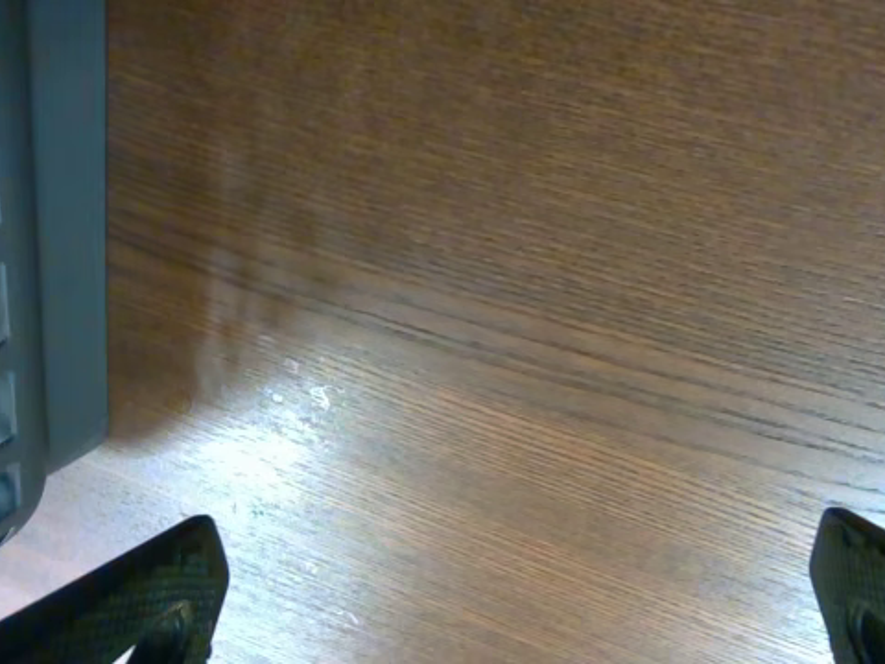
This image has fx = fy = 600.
what's the in-plane offset to the grey basket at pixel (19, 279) from the tool tip's line
A rough figure will do.
Answer: 15 cm left, 1 cm up
5 cm forward along the gripper axis — would that still leave it short of the grey basket? (yes/no)
Answer: yes
